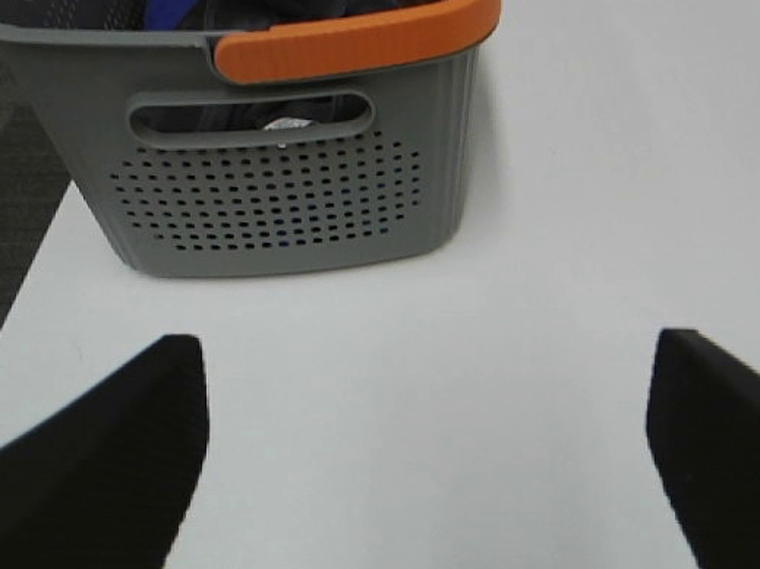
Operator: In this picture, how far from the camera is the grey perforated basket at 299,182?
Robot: Depth: 404mm.
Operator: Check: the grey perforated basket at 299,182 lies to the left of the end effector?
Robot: Yes.
